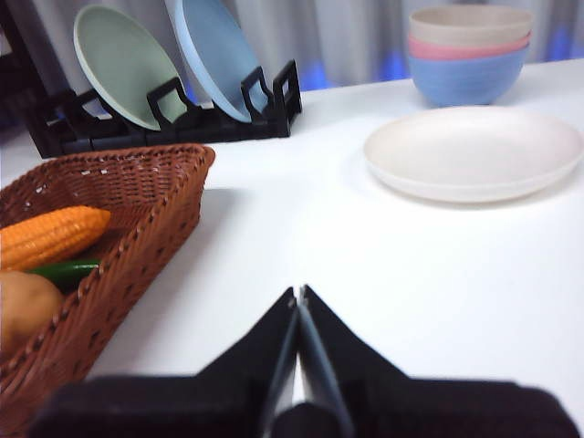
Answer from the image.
Is point (246, 60) nearer to the camera than point (499, 110), or the other way round?
Answer: Point (499, 110)
Is point (513, 150) nearer to the camera than point (571, 168), or the other way round?
Answer: Point (571, 168)
Is point (485, 211) nearer to the camera than point (287, 331), or the other way round?
Answer: Point (287, 331)
